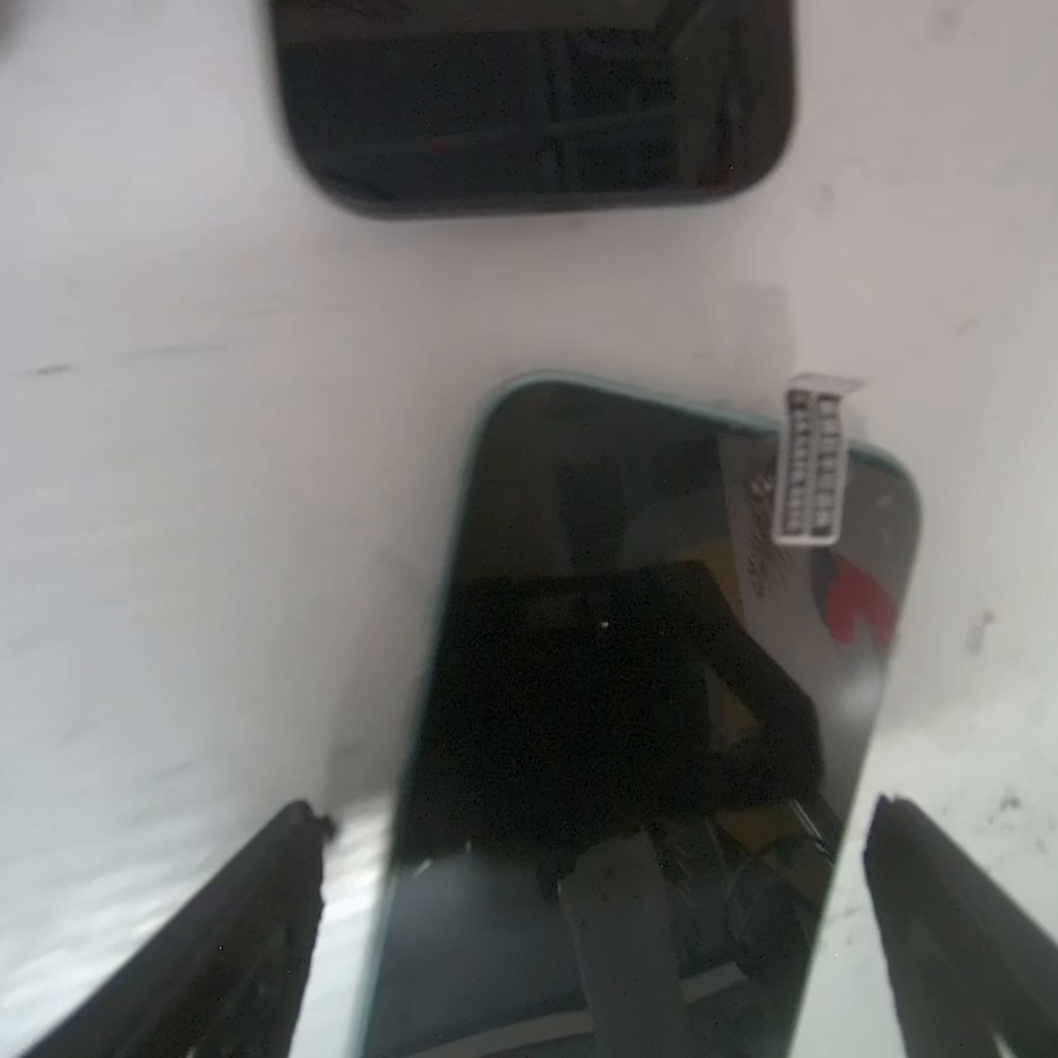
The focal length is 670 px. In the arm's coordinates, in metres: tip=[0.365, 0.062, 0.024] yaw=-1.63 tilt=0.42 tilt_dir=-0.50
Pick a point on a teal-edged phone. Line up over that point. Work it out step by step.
Teal-edged phone: pixel (644, 650)
Where the gripper would land: (587, 801)
Error right in the picture ≈ 0.009 m
Error up in the picture ≈ 0.022 m
Picture right, in the arm's axes = (cos(yaw), sin(yaw)) = (cos(-1.63), sin(-1.63)) = (-0.059, -0.998)
Picture up, in the arm's axes = (-sin(yaw), cos(yaw)) = (0.998, -0.059)
Move = error right * picture right + error up * picture up = 0.009 * (-0.059, -0.998) + 0.022 * (0.998, -0.059) = (0.021, -0.010) m
Target = tip + move = (0.365, 0.062) + (0.021, -0.010) = (0.386, 0.052) m
Length of the move = sqrt(0.021^2 + (-0.010)^2) = 0.023 m
Lined up to begin with (within 0.02 m)? 0.023 >= 0.02, so no
